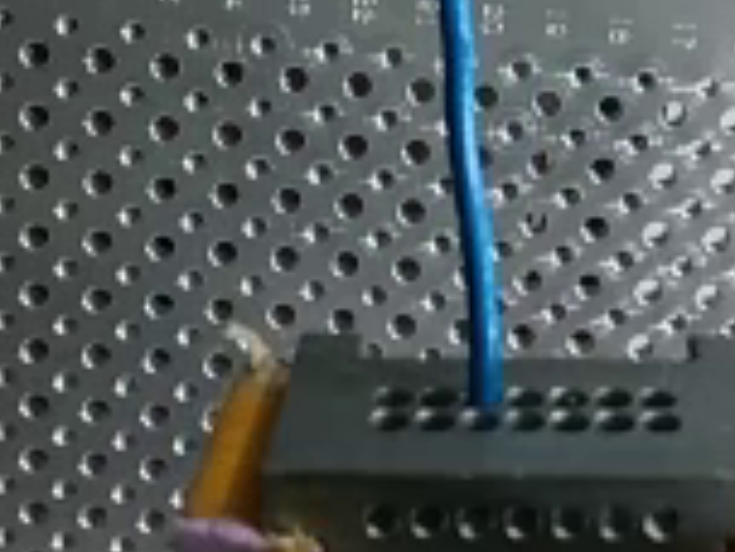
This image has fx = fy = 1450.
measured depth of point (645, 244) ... 46.6 cm
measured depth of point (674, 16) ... 43.9 cm
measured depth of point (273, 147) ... 46.5 cm
